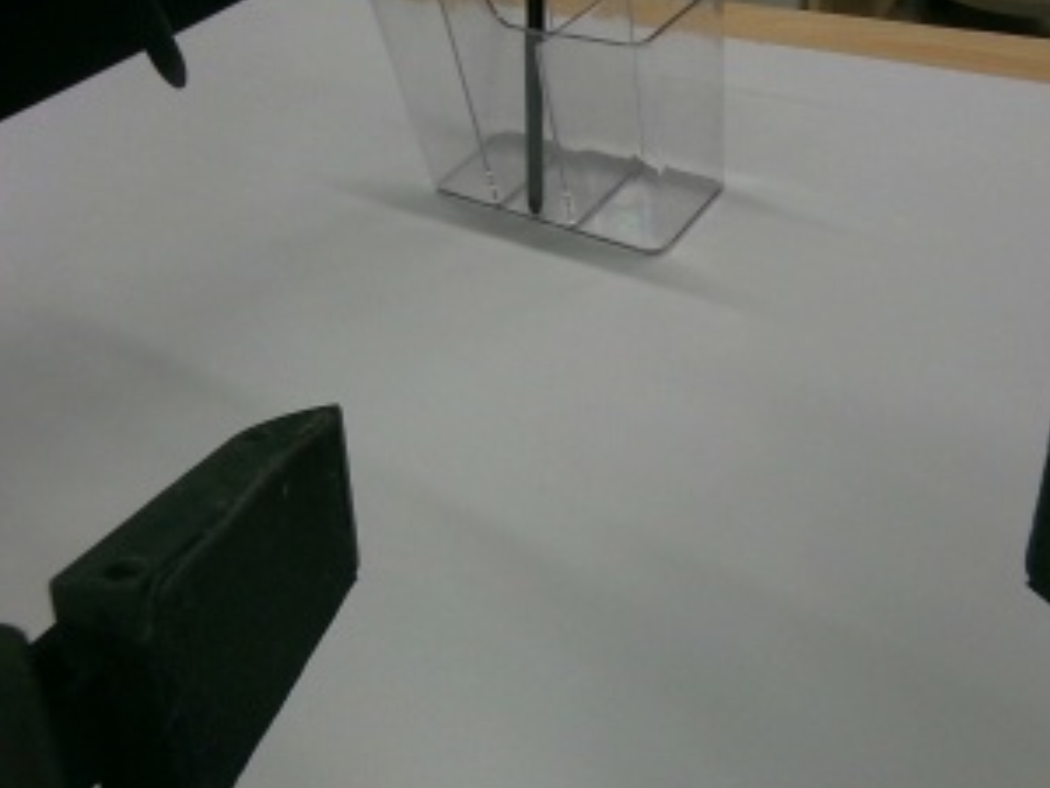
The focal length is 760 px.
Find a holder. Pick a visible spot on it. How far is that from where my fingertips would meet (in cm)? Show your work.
Where the fingertips would meet: at (681, 432), depth ≈ 11.2 cm
Holder: at (663, 89), depth ≈ 26.0 cm
Ahead = object depth - fingertip depth = 26.0 - 11.2 = 14.8 cm
Right of the fingertips ≈ 0.5 cm
Down from the fingertips ≈ -10.9 cm
Distance = √(ahead² + right² + down²) = √(14.8² + 0.5² + (-10.9)²) = 18.4 cm
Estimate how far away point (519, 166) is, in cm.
31.0
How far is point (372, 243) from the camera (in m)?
0.335
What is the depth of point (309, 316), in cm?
30.5
